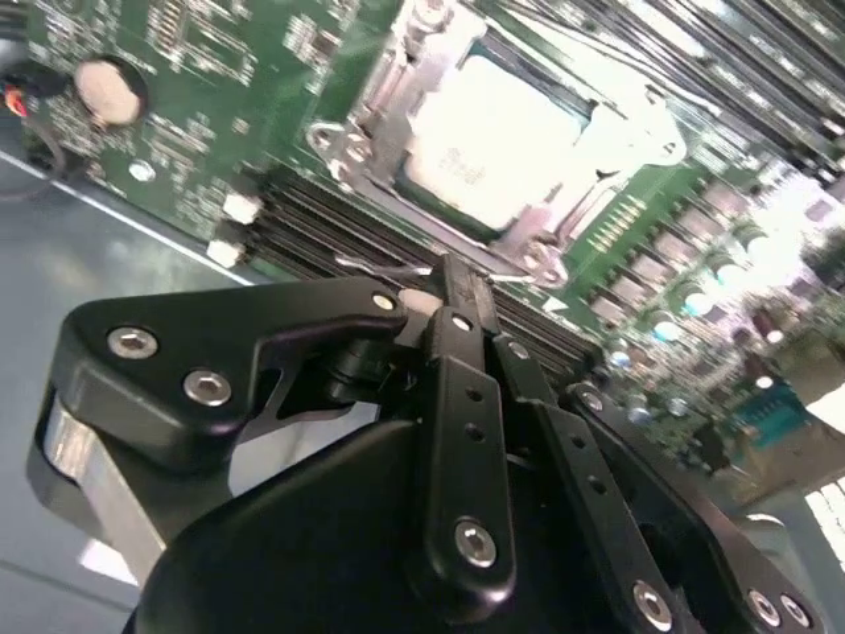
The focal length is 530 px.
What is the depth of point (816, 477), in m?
0.189
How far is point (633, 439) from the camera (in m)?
0.114
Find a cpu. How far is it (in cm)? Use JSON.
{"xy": [491, 136], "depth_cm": 15.8}
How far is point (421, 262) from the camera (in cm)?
19.4
